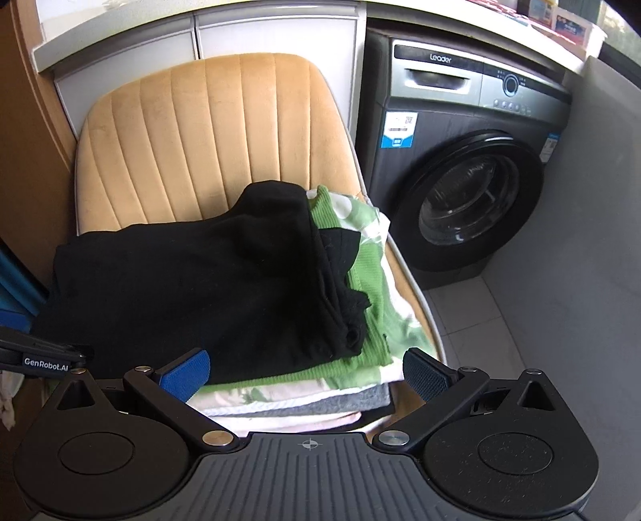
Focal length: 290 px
(1) If I'm looking through this camera, how far away is the spot at <511, 272> in cm? Reply in plain English.
Solution: 90.7 cm.
(2) Is the spot at <173, 402> nearer the camera than the spot at <526, 105>, or is it the reverse? Reply in plain English.
Solution: Should be the spot at <173, 402>.
(3) Could you estimate how far the spot at <396, 251> is from the camera in cm? Reply in plain English.
Solution: Maybe 39.7 cm.
(4) Is the spot at <367, 132> nearer to the camera than the spot at <251, 53>, or the other way round? Reply in plain English.
Solution: Should be the spot at <251, 53>.
(5) Range to the spot at <518, 168> in cm? Reply in plain English.
Solution: 59.5 cm or so.
